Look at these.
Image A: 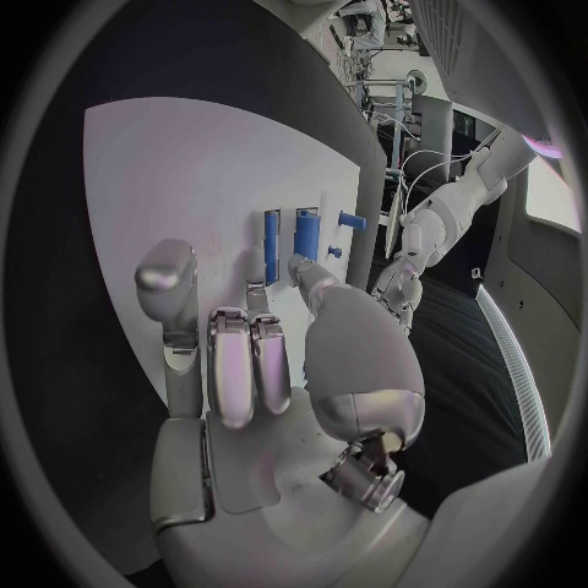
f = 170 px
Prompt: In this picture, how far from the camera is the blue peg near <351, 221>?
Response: Around 241 mm.

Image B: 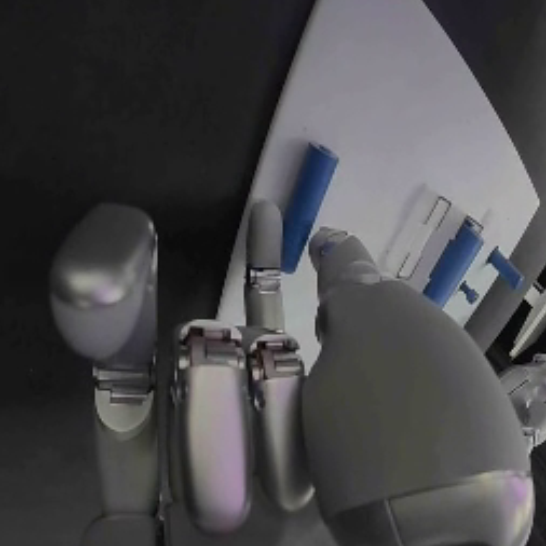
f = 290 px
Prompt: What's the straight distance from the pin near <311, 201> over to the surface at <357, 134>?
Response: Around 39 mm.

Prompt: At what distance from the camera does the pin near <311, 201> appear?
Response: Around 124 mm.

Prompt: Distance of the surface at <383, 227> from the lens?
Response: Around 177 mm.

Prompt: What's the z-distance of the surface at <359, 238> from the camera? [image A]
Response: Around 406 mm.

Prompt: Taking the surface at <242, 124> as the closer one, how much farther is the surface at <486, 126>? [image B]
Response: Around 49 mm.

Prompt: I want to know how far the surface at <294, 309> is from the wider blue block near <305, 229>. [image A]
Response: Around 103 mm.

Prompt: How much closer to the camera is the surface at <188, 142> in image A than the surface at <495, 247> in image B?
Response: 185 mm.

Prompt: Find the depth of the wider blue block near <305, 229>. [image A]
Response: Around 150 mm.

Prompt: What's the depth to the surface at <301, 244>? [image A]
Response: Around 157 mm.

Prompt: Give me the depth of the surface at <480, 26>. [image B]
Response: Around 122 mm.

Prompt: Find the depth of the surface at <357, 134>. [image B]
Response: Around 133 mm.

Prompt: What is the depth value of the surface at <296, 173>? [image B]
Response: Around 131 mm.

